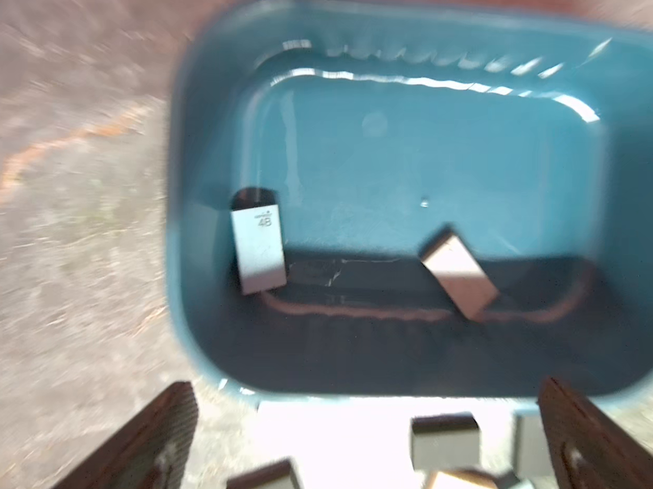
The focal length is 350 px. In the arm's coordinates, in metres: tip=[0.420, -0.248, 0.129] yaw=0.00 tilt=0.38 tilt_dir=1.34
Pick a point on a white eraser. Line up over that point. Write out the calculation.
White eraser: at (253, 222)
Going straight down, the gripper lands at: (350, 265)
Error right in the picture ≈ -0.053 m
Error up in the picture ≈ 0.028 m
Picture right, in the arm's axes = (cos(yaw), sin(yaw)) = (cos(0.00), sin(0.00)) = (1.000, 0.000)
Picture up, in the arm's axes = (-sin(yaw), cos(yaw)) = (0.000, 1.000)
Move = error right × picture right + error up × picture up = -0.053 × (1.000, 0.000) + 0.028 × (0.000, 1.000) = (-0.053, 0.028) m
New position = tip + move = (0.420, -0.248) + (-0.053, 0.028) = (0.367, -0.220) m
Distance to move = √((-0.053)² + 0.028²) = 0.060 m
Lined up already (within 0.02 m)? 0.060 ≥ 0.02, so no
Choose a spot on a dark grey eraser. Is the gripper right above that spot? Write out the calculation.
Dark grey eraser: at (445, 440)
Going straight down, the gripper lands at: (350, 265)
Error right in the picture ≈ 0.060 m
Error up in the picture ≈ -0.108 m
Picture right, in the arm's axes = (cos(yaw), sin(yaw)) = (cos(0.00), sin(0.00)) = (1.000, 0.000)
Picture up, in the arm's axes = (-sin(yaw), cos(yaw)) = (0.000, 1.000)
Move = error right × picture right + error up × picture up = 0.060 × (1.000, 0.000) + (-0.108) × (0.000, 1.000) = (0.060, -0.108) m
New position = tip + move = (0.420, -0.248) + (0.060, -0.108) = (0.480, -0.356) m
Distance to move = √(0.060² + (-0.108)²) = 0.124 m
Lined up (within 0.02 m)? 0.124 ≥ 0.02, so no
